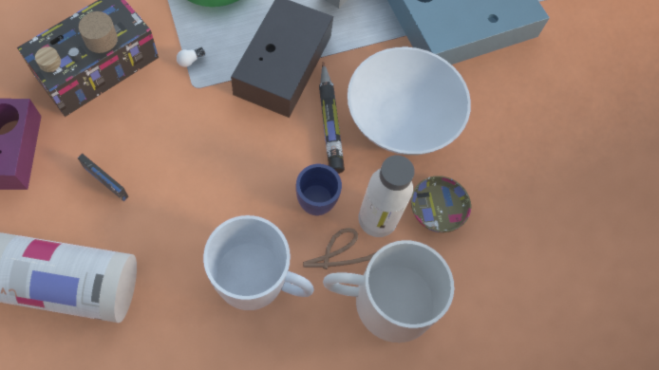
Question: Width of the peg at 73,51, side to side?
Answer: ~1.1 cm

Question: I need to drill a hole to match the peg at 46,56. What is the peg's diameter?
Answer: ~2.4 cm

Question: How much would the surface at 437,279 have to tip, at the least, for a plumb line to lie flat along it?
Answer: ~0°

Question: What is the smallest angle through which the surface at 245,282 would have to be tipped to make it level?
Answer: ~0°

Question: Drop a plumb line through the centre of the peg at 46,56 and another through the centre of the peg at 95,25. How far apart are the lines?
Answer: ~6.2 cm

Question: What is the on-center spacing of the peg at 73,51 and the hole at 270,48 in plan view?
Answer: ~21.6 cm

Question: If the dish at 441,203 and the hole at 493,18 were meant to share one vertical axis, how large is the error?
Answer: ~23.5 cm

